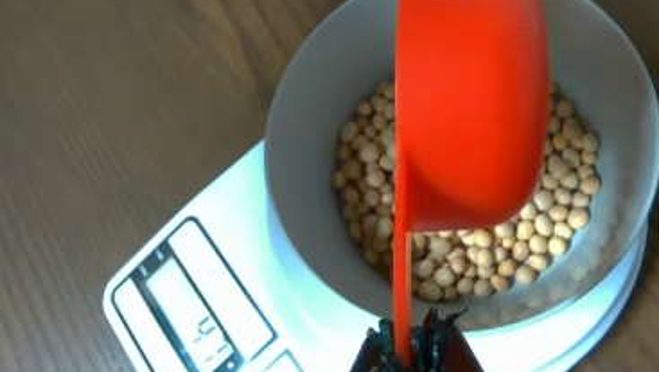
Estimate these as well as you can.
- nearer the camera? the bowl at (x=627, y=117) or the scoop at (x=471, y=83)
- The scoop
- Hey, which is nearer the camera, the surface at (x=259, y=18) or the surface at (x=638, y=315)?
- The surface at (x=638, y=315)
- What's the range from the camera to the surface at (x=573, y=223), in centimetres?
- 19.0 cm
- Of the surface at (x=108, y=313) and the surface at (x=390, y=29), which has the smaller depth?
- The surface at (x=390, y=29)
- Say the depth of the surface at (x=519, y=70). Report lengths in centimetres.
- 10.1 cm
